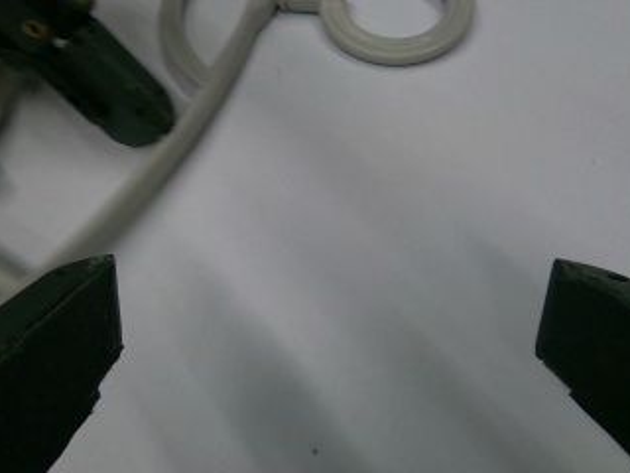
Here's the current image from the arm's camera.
Operator: Say how much deeper the spot at (378, 105) sits than the spot at (215, 393). Use a full sentence.
Robot: Behind the spot at (215, 393), at a greater camera distance, sits the spot at (378, 105), by 0.047 metres.
Operator: What's the as-the-crow-flies distance from the spot at (556, 135) to the spot at (252, 62)? Use a full sentence.
Robot: The distance of the spot at (556, 135) from the spot at (252, 62) is about 0.120 metres.
Operator: 0.09 metres — is the spot at (396, 288) closer than that to the camera? Answer yes or no.
Robot: No.
Operator: In this photo, does the spot at (282, 160) lie less than 0.079 metres from the point the shot was taken from? Answer yes or no.
Robot: No.
Operator: Where along the depth axis is the spot at (252, 62), counting from the camera? Use a full sentence.
Robot: The range from the camera to the spot at (252, 62) is 0.178 metres.
Operator: How far off is the spot at (282, 160) from the spot at (396, 288)? Use a full sentence.
Robot: The estimated distance from the spot at (282, 160) to the spot at (396, 288) is 0.061 metres.
